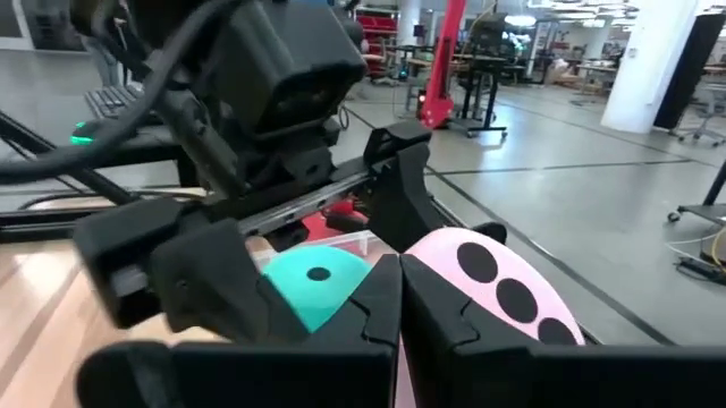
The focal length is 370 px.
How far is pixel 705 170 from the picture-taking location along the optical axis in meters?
4.071

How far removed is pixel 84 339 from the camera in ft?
1.303

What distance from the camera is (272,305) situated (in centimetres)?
13.8

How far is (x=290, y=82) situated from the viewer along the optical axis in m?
0.140

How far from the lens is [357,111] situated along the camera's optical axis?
16.332 ft

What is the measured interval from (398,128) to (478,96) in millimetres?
4700

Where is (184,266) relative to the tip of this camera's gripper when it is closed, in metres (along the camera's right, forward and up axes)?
(-0.072, 0.017, -0.003)

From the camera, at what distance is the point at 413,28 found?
542.1 cm

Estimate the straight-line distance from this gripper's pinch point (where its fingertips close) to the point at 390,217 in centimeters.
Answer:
10.4

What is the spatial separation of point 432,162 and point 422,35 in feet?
8.766

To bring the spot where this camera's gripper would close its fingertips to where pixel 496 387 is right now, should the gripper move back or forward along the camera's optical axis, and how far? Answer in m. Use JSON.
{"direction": "back", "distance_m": 0.065}

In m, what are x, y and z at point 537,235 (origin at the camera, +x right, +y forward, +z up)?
(1.185, 2.517, -0.206)

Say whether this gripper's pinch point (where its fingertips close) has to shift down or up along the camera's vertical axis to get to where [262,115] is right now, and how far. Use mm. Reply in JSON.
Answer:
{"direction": "up", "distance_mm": 55}

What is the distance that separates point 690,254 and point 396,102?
3.937 m

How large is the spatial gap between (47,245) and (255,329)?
1.997 feet

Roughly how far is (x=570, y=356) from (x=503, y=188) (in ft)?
11.171

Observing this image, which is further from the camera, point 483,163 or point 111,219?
point 483,163

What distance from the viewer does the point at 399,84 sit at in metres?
5.974

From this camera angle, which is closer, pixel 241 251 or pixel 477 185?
pixel 241 251

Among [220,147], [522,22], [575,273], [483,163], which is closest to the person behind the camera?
[220,147]

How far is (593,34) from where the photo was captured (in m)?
5.585

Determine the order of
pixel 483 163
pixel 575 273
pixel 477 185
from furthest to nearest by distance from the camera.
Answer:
pixel 483 163, pixel 477 185, pixel 575 273

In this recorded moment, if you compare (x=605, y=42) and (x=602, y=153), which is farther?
(x=605, y=42)

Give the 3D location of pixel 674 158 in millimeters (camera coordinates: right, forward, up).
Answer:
(3780, 4456, 571)

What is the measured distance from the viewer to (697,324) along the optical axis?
1801 mm

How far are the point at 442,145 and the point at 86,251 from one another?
4350mm

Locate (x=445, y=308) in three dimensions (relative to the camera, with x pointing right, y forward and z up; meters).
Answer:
(0.016, 0.071, -0.020)
